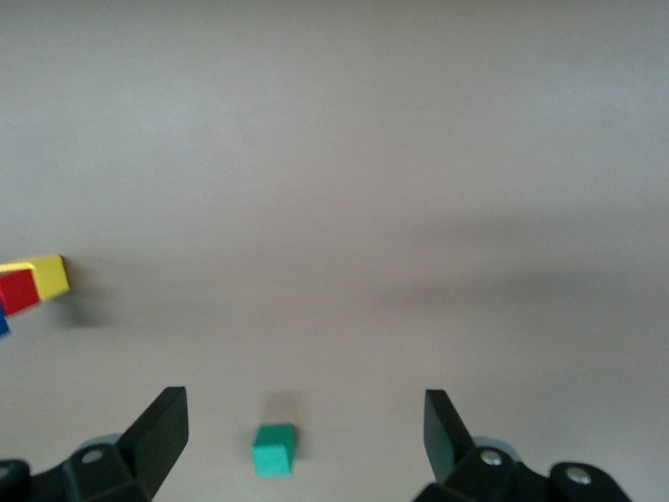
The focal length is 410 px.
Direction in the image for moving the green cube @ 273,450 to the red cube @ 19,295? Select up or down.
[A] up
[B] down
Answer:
[A] up
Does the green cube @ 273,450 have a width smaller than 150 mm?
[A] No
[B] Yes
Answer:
[B] Yes
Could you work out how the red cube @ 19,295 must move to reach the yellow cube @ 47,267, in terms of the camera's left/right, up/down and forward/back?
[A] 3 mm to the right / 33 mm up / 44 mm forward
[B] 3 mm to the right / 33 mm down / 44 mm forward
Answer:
[A] 3 mm to the right / 33 mm up / 44 mm forward
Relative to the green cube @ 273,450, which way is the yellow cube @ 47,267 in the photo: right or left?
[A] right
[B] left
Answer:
[B] left
